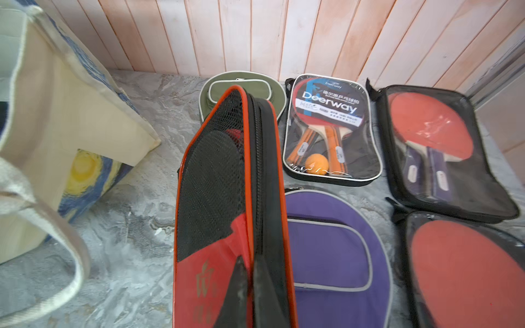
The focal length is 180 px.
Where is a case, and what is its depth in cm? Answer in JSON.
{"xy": [330, 151], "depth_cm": 33.2}
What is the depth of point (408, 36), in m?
0.377
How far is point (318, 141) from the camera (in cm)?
34.3
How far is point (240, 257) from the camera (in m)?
0.084
